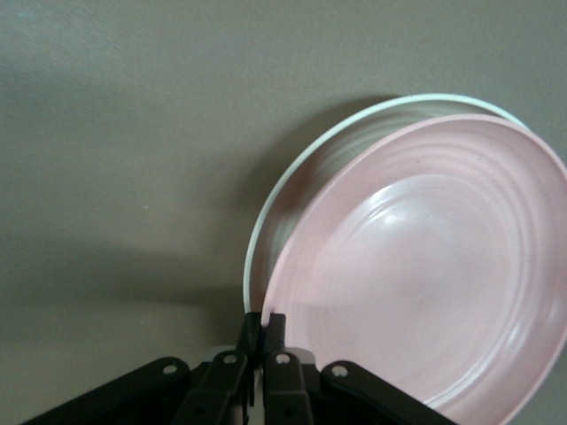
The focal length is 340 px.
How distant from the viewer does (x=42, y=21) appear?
0.147 m

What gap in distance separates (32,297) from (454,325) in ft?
0.779

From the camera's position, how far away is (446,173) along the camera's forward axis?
0.177m

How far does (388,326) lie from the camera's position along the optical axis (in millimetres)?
197

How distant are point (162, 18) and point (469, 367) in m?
0.255

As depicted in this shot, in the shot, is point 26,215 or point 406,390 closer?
point 26,215

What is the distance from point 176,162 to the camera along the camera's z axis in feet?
0.568

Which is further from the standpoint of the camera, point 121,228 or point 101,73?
point 121,228

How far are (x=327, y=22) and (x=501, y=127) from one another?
97mm

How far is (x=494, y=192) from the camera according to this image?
18.5 cm

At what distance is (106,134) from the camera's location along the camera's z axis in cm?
16.3

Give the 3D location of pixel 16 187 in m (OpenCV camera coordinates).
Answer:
(-0.129, -0.014, 0.162)

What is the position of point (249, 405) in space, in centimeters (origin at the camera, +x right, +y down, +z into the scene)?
(-1.4, 7.3, 13.1)

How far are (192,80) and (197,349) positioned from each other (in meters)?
0.151

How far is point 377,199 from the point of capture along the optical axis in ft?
0.578

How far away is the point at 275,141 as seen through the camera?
0.179 meters

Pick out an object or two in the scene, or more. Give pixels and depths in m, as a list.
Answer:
- pink plate (425, 266): 0.194 m
- beige plate (292, 189): 0.185 m

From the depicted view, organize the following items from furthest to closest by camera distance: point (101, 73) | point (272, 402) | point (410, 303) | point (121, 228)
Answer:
1. point (410, 303)
2. point (121, 228)
3. point (101, 73)
4. point (272, 402)
